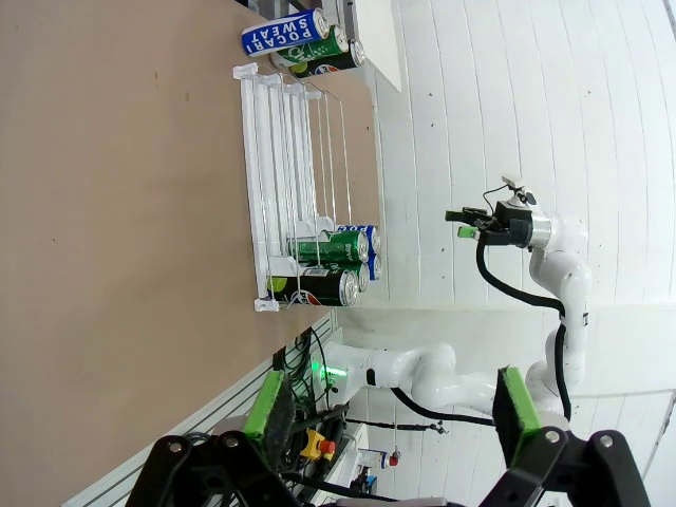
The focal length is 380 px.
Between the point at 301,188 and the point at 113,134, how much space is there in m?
0.410

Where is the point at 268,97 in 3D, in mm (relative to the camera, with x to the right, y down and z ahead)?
(-114, -269, 599)

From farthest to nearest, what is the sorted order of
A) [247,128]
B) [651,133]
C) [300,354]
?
[651,133], [300,354], [247,128]

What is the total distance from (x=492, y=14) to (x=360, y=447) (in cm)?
219.9

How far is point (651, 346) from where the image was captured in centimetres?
160.6

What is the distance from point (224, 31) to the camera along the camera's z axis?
0.486 metres

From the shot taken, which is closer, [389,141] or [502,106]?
[502,106]

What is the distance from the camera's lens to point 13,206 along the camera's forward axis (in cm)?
24.0

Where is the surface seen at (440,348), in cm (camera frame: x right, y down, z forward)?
(30.2, 26.2, 106.1)

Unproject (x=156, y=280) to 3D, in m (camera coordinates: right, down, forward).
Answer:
(-0.206, 0.026, 0.405)

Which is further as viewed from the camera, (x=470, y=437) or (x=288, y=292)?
(x=470, y=437)

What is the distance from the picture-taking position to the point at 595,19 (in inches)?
56.74

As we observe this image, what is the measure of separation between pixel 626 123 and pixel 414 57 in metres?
1.231

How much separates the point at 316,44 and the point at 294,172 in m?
0.234

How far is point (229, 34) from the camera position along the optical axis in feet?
1.640

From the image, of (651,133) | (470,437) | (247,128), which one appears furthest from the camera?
(470,437)

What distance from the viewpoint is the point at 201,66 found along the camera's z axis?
452 millimetres

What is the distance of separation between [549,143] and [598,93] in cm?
41.4

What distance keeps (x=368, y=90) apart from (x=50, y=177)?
1.005 metres

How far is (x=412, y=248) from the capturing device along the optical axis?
2.146 metres

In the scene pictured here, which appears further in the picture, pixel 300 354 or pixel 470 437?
pixel 470 437

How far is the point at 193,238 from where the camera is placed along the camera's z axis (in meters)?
0.461

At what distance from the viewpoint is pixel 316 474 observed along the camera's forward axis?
106.3cm
